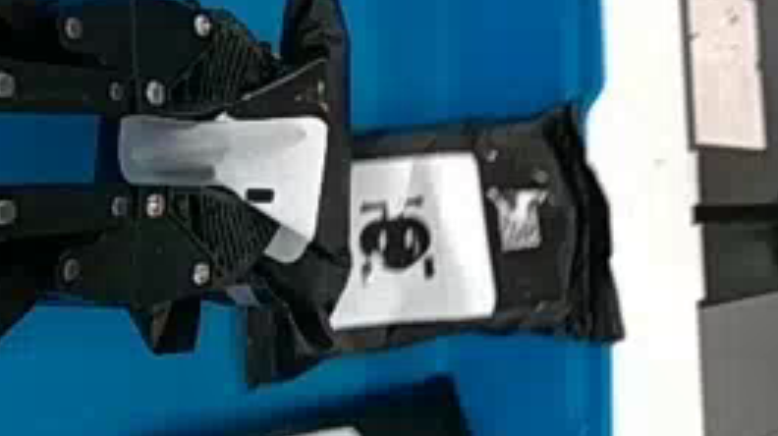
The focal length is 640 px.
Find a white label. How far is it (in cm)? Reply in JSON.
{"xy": [422, 275], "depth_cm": 19.9}
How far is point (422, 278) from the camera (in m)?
0.199
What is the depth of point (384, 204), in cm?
19.8
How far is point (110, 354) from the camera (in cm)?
20.1
